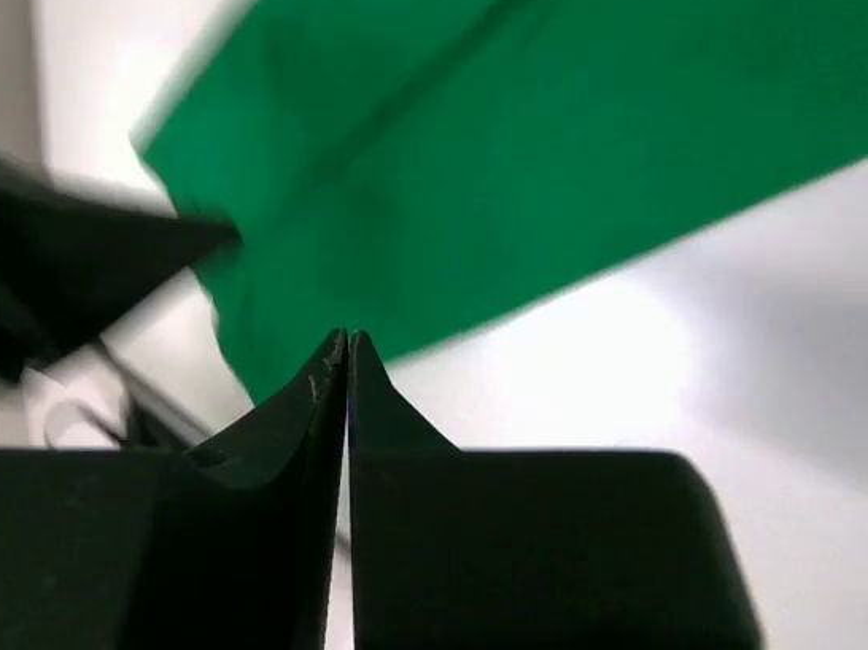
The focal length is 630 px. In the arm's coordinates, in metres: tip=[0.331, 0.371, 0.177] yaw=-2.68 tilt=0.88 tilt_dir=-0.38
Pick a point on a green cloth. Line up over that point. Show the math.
Green cloth: at (488, 92)
Spot straight below the gripper: (588, 239)
Error right in the image ~ -0.049 m
Error up in the image ~ 0.060 m
Image right, in the arm's axes = (cos(yaw), sin(yaw)) = (cos(-2.68), sin(-2.68)) = (-0.895, -0.445)
Image up, in the arm's axes = (-sin(yaw), cos(yaw)) = (0.445, -0.895)
Move = error right * image right + error up * image up = -0.049 * (-0.895, -0.445) + 0.060 * (0.445, -0.895) = (0.071, -0.032) m
New position = tip + move = (0.331, 0.371) + (0.071, -0.032) = (0.402, 0.339) m
Length of the move = sqrt(0.071**2 + (-0.032)**2) = 0.078 m
Lined up already (within 0.02 m)? 0.078 >= 0.02, so no
